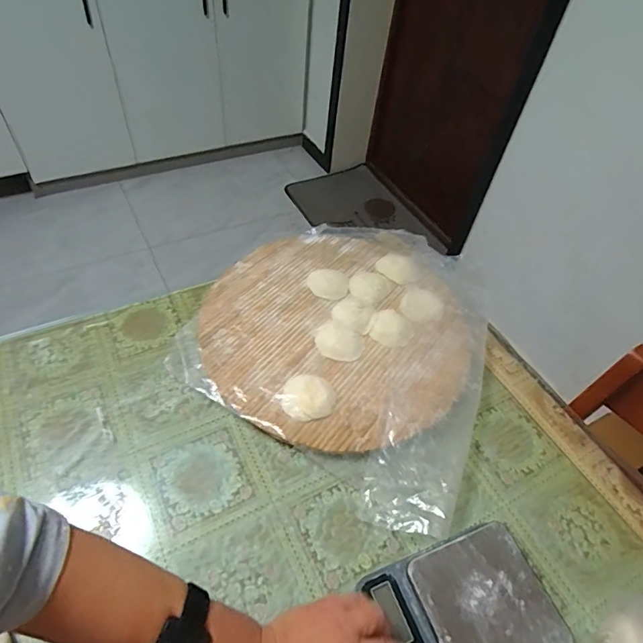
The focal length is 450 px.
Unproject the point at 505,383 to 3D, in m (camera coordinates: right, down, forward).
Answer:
(0.272, 0.092, 0.667)

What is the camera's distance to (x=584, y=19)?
1.057m

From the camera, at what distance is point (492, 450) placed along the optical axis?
1.945 ft

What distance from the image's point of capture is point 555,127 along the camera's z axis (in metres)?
1.236

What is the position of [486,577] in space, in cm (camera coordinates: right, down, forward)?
(16.7, 25.8, 45.3)

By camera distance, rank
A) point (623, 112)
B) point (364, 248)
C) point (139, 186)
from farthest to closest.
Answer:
point (139, 186)
point (623, 112)
point (364, 248)

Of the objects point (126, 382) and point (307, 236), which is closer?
point (126, 382)

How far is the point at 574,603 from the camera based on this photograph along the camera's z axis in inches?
19.05

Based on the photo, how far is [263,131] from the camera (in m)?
2.389

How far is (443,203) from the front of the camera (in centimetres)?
228.2

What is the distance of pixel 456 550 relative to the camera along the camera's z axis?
1.530 ft

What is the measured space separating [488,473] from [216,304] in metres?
0.445

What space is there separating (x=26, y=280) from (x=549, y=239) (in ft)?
5.684

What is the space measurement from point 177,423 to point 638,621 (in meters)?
0.535

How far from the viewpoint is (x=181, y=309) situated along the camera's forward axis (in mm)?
693

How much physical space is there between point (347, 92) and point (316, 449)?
199.8 centimetres

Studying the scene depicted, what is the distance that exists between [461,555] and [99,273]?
150.5cm

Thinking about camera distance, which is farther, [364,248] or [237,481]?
[364,248]

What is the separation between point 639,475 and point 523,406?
32.01 inches

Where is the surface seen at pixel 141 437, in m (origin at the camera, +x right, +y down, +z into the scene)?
(-0.224, 0.145, 0.560)

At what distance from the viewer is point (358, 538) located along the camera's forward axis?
0.509 meters

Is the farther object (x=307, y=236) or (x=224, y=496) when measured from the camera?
(x=307, y=236)

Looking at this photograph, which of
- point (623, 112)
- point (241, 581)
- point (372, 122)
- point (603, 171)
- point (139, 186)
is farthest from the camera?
point (372, 122)
